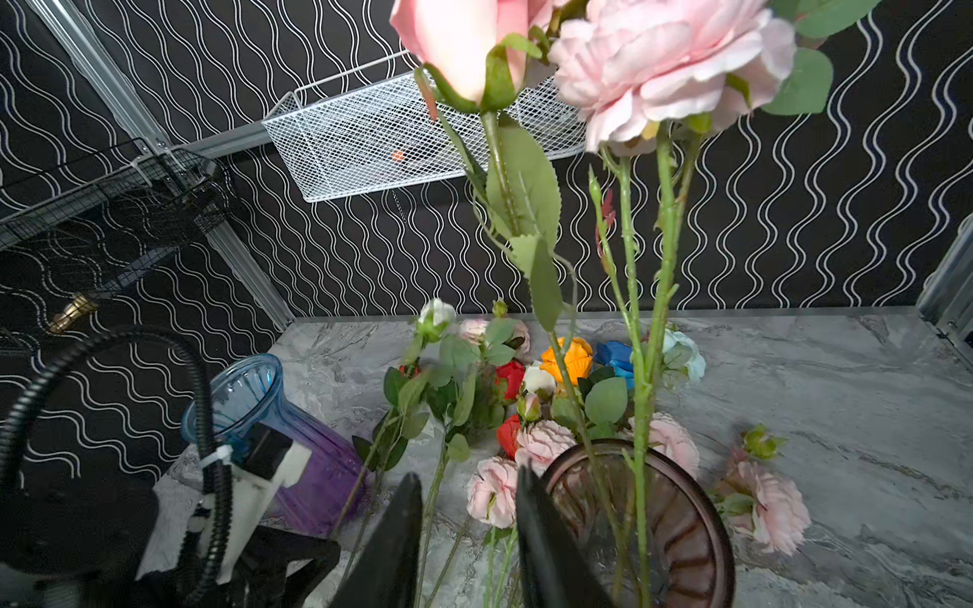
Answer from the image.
(1) To group a napkin with the brown vase, which side of the photo, right or left, should it be placed on?
Solution: right
(2) Which side of the red bloom at (511,370) needs a block so the brown vase can't slide sideways into it, left or right, from the camera's view?
Solution: right
(3) Quick one, camera's view: which side of the pink bloom at (646,60) is closer to the gripper, right or left?
Solution: left
(4) Viewed upside down, would the brown vase look higher in the photo than the red bloom at (511,370)?
Solution: yes
